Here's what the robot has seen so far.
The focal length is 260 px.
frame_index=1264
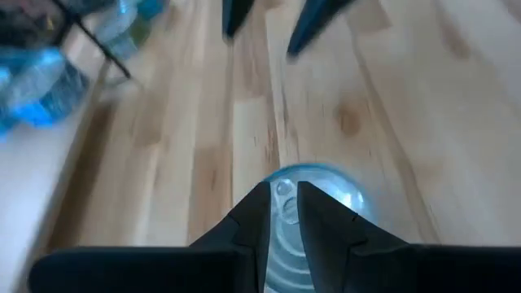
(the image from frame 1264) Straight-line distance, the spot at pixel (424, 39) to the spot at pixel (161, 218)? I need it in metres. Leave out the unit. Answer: 0.296
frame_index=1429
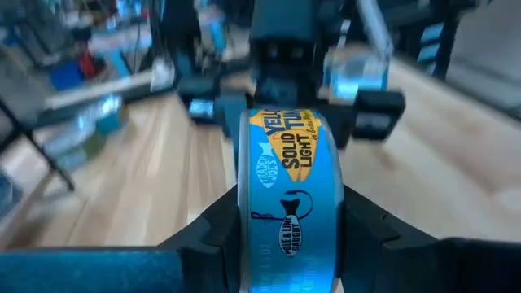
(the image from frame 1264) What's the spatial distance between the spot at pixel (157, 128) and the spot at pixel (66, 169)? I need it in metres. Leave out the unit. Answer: 0.097
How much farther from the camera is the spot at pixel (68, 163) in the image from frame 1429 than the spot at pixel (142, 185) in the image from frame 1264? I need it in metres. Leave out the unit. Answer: 0.122
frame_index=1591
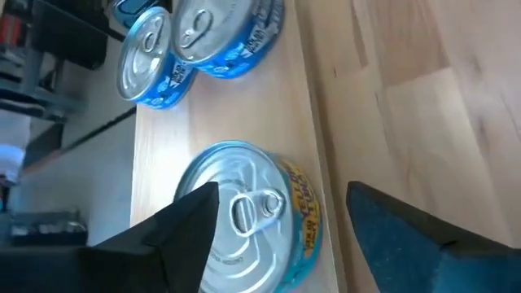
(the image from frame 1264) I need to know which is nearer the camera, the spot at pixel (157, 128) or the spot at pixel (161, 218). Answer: spot at pixel (161, 218)
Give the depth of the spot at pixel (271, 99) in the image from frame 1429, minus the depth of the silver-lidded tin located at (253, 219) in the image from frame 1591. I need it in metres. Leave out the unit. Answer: 0.081
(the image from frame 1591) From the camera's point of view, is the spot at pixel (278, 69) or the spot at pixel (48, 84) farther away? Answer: spot at pixel (48, 84)
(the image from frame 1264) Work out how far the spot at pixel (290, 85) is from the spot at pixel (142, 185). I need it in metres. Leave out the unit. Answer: 0.182
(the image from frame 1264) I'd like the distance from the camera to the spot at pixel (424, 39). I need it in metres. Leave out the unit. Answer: 0.245
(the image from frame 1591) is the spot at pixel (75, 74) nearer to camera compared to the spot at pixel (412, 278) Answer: no
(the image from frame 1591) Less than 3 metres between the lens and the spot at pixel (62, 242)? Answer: yes
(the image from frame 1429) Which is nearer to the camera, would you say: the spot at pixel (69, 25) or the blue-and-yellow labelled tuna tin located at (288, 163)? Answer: blue-and-yellow labelled tuna tin located at (288, 163)
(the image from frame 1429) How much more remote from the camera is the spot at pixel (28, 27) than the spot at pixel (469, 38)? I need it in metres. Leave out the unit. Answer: 1.579
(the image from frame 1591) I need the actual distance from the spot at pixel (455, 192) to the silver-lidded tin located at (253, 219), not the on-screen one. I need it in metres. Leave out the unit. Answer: 0.112
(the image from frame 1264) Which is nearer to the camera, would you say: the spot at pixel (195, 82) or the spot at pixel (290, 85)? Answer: spot at pixel (290, 85)
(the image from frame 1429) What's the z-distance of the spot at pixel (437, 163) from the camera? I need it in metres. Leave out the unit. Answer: 0.258
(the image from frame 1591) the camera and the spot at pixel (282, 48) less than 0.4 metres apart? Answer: yes
